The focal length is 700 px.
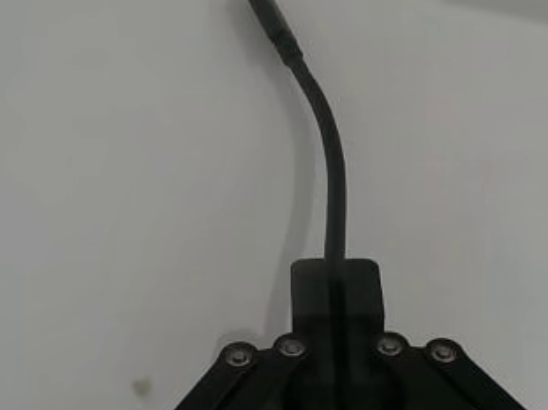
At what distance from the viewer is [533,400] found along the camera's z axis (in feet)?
0.612

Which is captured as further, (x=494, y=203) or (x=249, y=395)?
(x=494, y=203)

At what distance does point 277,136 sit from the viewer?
23.4 cm

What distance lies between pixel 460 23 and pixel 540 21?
29 millimetres

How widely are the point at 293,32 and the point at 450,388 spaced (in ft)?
0.498

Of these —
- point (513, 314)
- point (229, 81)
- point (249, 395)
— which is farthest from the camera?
point (229, 81)

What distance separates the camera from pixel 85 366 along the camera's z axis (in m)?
0.203

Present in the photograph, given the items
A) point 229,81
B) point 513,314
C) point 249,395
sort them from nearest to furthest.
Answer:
1. point 249,395
2. point 513,314
3. point 229,81

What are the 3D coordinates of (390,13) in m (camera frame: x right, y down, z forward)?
(0.043, -0.070, 0.256)

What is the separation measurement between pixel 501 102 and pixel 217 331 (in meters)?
0.122

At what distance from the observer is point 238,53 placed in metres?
0.251

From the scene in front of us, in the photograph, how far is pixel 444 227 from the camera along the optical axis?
0.213 metres

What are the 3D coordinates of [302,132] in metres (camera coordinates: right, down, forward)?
(0.010, -0.024, 0.234)

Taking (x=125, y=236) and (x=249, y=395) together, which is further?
(x=125, y=236)

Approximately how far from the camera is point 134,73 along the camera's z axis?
0.819 ft

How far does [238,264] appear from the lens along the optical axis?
21.4 cm

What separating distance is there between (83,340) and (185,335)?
30 mm

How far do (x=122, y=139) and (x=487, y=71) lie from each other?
0.420 ft

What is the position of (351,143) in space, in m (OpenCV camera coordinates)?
(0.026, -0.020, 0.228)

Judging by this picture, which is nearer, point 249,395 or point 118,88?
point 249,395

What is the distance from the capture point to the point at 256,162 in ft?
0.755

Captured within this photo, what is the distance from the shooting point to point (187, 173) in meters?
0.230
